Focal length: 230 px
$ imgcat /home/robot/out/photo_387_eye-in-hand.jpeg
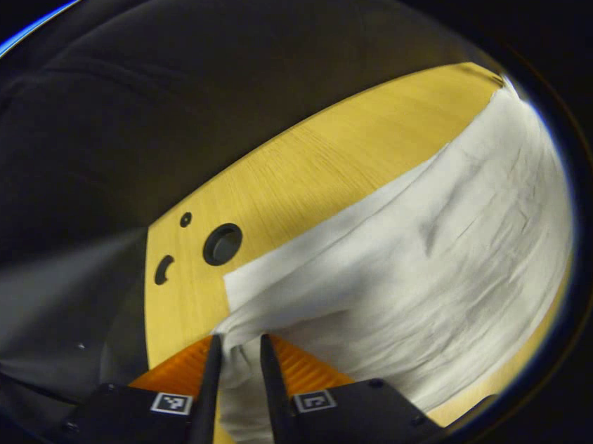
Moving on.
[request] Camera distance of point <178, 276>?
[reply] around 22.9 cm
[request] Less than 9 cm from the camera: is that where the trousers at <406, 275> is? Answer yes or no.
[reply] no
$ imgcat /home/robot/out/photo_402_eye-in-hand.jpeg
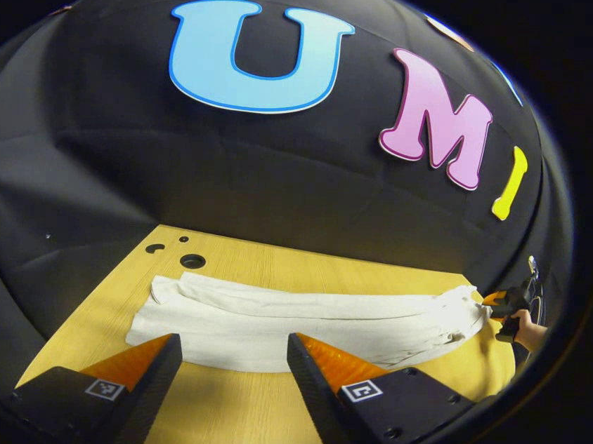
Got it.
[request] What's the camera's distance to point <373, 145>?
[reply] around 39.6 cm
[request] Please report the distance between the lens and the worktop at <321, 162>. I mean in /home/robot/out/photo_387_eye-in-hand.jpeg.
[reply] around 24.9 cm
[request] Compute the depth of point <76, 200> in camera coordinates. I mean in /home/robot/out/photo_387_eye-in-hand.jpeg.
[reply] around 18.5 cm
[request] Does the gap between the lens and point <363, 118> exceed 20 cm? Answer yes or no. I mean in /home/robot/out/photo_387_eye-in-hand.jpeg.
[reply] yes
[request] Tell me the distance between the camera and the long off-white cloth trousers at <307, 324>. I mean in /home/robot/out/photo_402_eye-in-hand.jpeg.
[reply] around 32.9 cm
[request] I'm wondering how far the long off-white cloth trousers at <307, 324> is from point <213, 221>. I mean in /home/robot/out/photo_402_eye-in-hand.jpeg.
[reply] around 34.6 cm
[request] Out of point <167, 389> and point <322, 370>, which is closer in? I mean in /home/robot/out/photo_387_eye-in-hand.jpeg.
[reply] point <167, 389>
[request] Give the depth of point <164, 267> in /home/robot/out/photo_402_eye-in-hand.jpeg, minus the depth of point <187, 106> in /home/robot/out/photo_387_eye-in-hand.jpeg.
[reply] 19.1 cm
